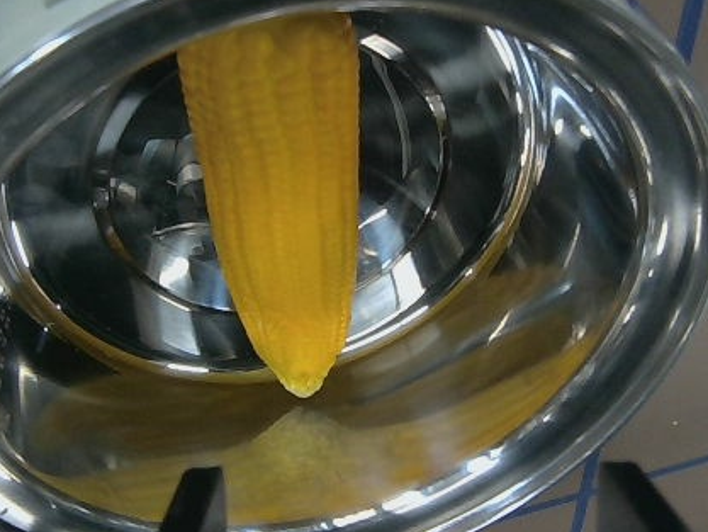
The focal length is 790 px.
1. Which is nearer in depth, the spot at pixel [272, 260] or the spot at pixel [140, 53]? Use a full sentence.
In the comparison between the spot at pixel [272, 260] and the spot at pixel [140, 53], the closer to the camera is the spot at pixel [140, 53].
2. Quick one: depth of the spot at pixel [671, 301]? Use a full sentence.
In this image, the depth of the spot at pixel [671, 301] is roughly 25 centimetres.
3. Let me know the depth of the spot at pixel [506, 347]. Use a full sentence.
The depth of the spot at pixel [506, 347] is 31 centimetres.
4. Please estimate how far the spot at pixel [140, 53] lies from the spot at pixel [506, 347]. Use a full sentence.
The distance from the spot at pixel [140, 53] to the spot at pixel [506, 347] is 20 centimetres.
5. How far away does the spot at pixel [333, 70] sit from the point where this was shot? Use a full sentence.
The range from the camera to the spot at pixel [333, 70] is 21 centimetres.
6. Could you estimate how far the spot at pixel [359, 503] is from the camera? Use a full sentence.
The depth of the spot at pixel [359, 503] is 30 centimetres.
